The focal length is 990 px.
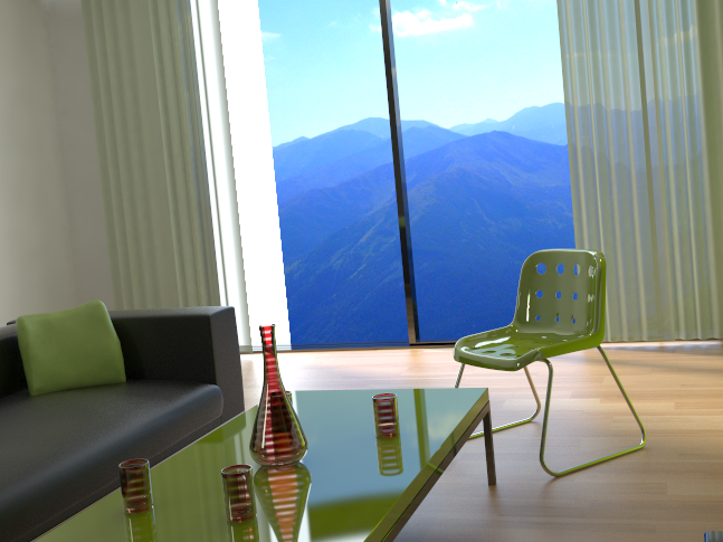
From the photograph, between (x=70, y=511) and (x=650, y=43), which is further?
(x=650, y=43)

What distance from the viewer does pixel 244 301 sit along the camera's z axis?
647 centimetres

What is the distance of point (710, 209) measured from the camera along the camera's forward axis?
5502mm

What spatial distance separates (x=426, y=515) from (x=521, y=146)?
922 centimetres

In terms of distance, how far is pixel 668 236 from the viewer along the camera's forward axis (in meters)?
5.62

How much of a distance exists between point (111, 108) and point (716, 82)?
12.6 ft

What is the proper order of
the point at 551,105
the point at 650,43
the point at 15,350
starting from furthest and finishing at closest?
the point at 551,105, the point at 650,43, the point at 15,350

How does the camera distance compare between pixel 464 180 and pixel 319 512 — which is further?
pixel 464 180

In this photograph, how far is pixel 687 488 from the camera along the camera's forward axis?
131 inches

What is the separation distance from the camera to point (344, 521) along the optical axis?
2.33 meters

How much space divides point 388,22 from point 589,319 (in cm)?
294

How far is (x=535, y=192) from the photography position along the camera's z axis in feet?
39.6

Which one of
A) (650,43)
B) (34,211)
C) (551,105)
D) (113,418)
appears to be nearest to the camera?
(113,418)

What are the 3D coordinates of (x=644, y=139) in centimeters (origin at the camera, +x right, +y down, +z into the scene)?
(160, -74, 557)

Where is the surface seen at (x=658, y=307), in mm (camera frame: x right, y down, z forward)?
(1695, 209, 5666)

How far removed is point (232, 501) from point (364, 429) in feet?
2.64

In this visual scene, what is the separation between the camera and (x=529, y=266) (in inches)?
163

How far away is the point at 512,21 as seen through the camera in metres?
11.9

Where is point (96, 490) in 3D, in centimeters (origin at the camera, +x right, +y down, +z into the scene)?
(-85, 70, 321)

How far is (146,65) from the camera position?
21.3 ft

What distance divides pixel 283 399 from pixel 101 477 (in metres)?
0.81

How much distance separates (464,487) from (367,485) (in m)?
1.06

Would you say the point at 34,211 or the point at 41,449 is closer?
the point at 41,449
